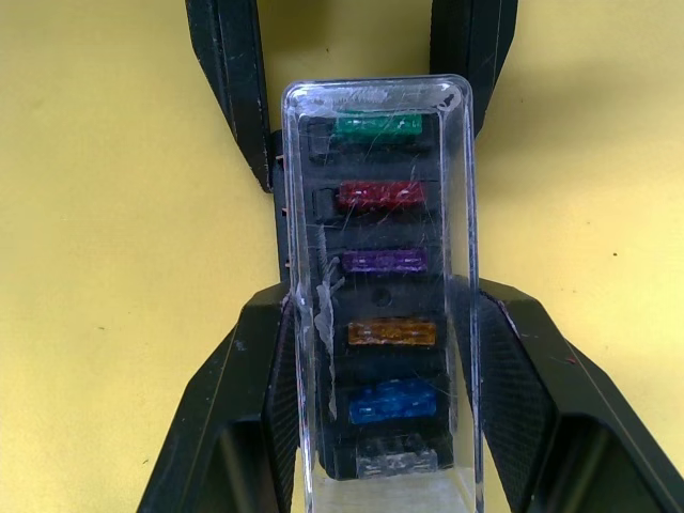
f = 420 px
Checking: how far is point 314,294 from my camera right now?

around 9.1 cm

Quick one: how much further out is point 584,199 than point 210,72?

around 2.2 cm

Depth-wise, which is further back, point 44,316 or point 387,484?

point 44,316

